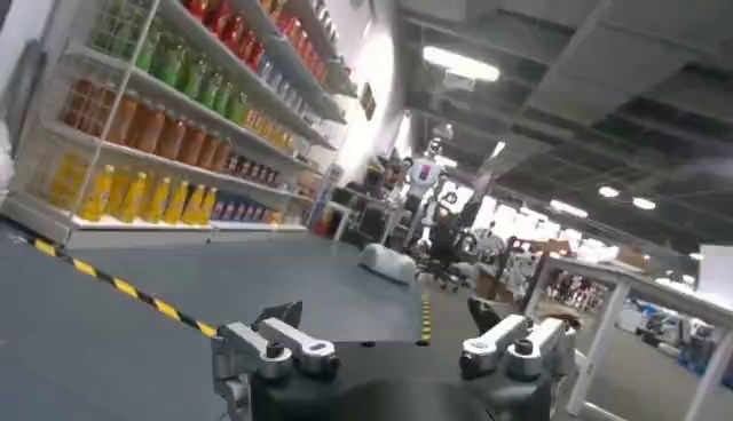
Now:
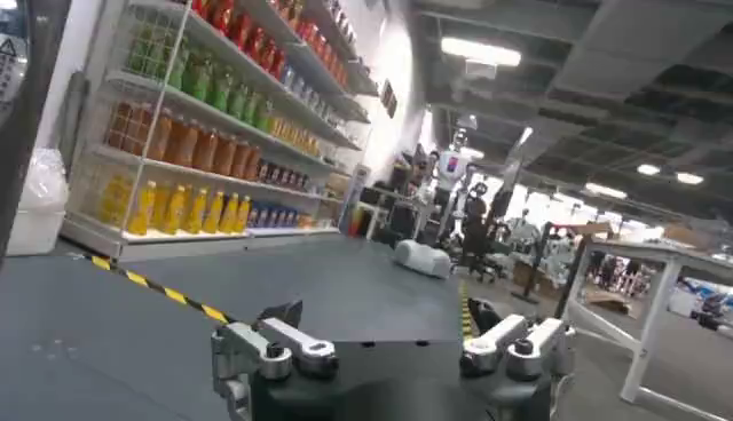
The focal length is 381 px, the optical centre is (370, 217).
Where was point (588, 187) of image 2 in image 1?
[552, 204]
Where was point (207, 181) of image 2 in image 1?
[171, 169]
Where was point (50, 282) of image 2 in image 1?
out of view
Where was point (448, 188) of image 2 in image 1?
[419, 195]
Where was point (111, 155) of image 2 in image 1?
[66, 133]
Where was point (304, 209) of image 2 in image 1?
[272, 206]
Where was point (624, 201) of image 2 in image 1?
[585, 220]
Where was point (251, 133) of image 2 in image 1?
[222, 124]
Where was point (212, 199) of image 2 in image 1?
[175, 188]
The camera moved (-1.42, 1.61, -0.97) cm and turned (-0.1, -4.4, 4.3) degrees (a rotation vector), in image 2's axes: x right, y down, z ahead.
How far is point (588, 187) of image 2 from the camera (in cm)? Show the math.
In image 1: (552, 204)
Lens distortion: small
With the camera's turn undone = (552, 204) rotated by (0.1, 4.4, -4.3) degrees = (588, 187)
Disparity in x = 588 - 588 = 0 px, too small to triangulate
Depth by eye ≈ 741.4 cm
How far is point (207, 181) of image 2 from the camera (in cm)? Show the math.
In image 1: (171, 169)
Lens distortion: small
With the camera's turn undone = (171, 169) rotated by (0.1, 4.4, -4.3) degrees = (204, 184)
Disparity in x = 204 - 207 = -3 px, too small to triangulate
Depth by eye ≈ 201.7 cm
